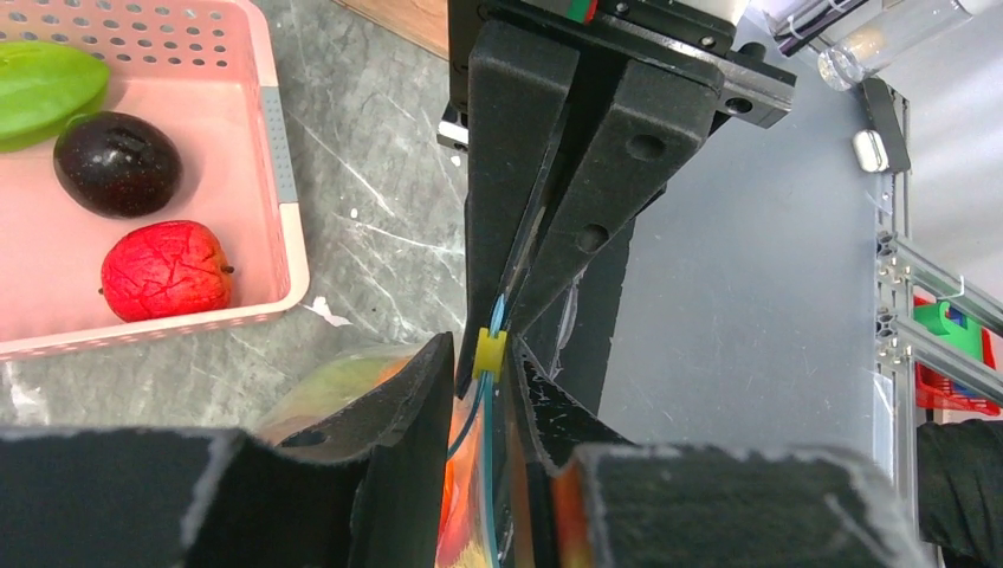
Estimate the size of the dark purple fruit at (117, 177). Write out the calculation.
Actual size: about 6.3 cm
Edge pixels: (117, 113), (117, 218)
Size in the image = 218 - 113 = 105 px
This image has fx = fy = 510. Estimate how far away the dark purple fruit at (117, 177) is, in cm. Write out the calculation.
Depth = focal length * actual size / size in the image = 510 * 6.3 / 105 = 30.6 cm
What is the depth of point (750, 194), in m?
0.612
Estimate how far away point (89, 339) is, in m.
0.253
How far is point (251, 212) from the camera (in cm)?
37.7
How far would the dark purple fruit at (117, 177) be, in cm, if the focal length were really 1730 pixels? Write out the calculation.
Depth = focal length * actual size / size in the image = 1730 * 6.3 / 105 = 103.8 cm
